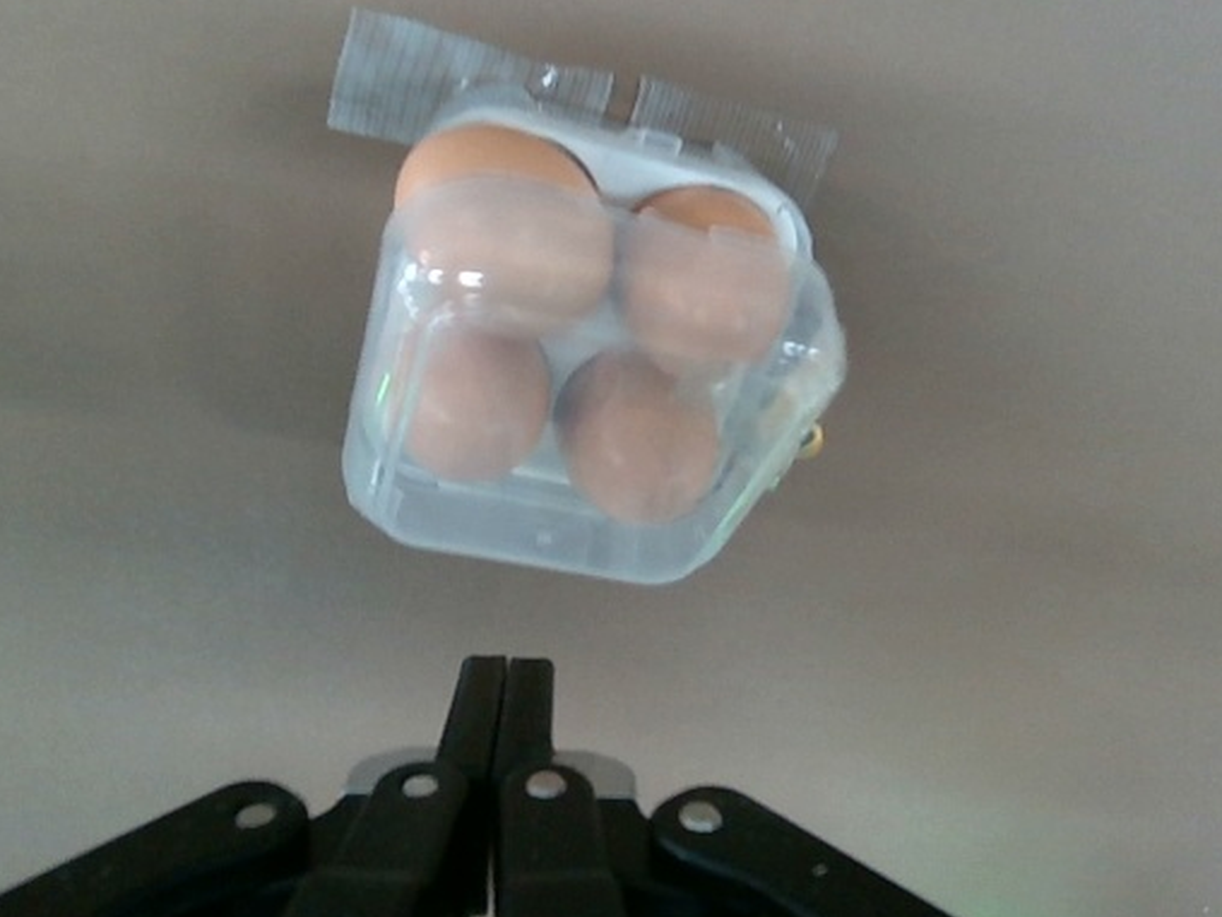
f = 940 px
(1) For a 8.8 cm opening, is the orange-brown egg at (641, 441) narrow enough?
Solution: Yes
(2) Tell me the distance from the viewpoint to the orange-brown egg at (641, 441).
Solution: 238 mm
